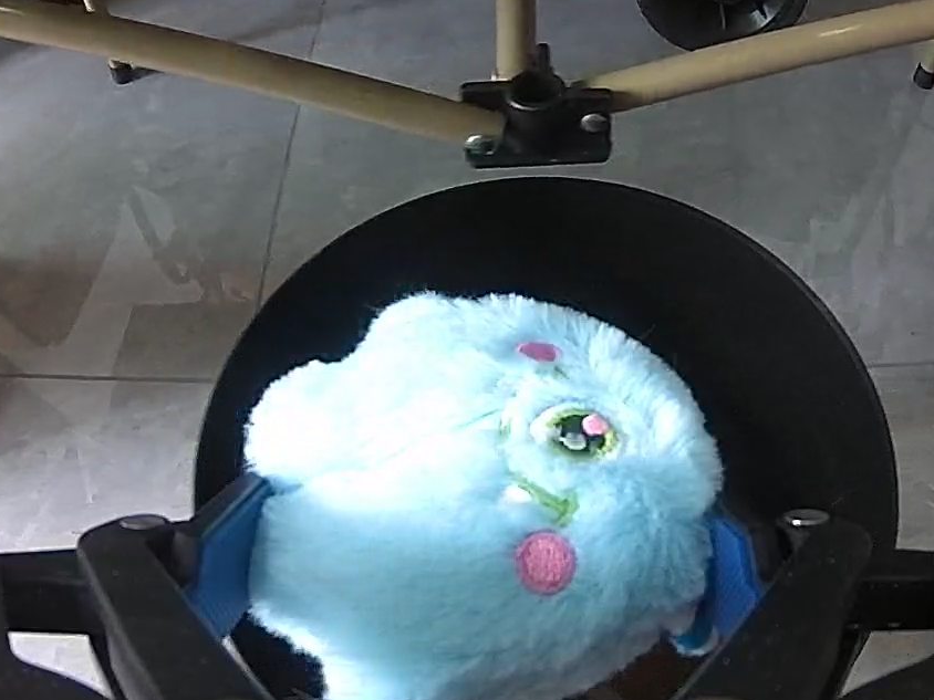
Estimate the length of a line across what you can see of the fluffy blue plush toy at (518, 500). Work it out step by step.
Actual size ≈ 6.9 cm
Edges: (267, 500), (714, 500)
Size in pixels = 714 - 267 = 447 px
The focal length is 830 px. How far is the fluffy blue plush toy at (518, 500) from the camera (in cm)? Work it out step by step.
Depth = focal length × actual size / size in pixels = 830 × 6.9 / 447 = 12.8 cm
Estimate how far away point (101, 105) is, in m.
0.77
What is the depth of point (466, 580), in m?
0.11
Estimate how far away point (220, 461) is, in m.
0.25
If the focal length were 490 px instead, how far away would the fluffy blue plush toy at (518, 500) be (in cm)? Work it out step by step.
Depth = focal length × actual size / size in pixels = 490 × 6.9 / 447 = 7.6 cm
